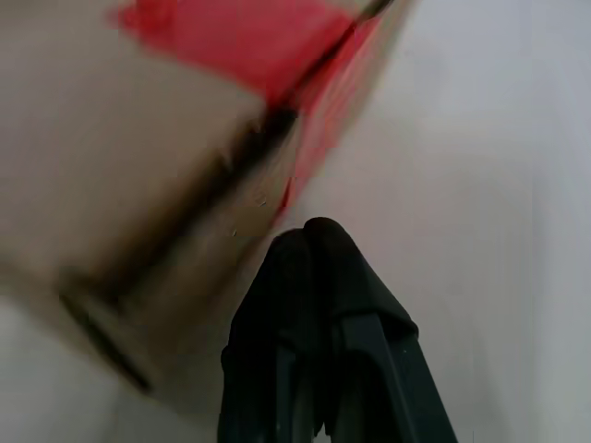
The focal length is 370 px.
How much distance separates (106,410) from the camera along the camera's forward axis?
0.286 feet

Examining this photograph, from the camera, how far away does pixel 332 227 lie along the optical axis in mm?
82

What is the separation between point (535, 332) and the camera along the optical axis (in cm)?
12.3

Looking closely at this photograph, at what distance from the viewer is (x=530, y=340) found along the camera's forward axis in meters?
0.12

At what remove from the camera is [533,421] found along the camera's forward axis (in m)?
0.10

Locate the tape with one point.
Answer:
(250, 41)

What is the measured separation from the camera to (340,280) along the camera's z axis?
0.219ft

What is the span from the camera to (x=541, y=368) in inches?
4.52

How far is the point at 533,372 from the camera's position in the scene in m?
0.11
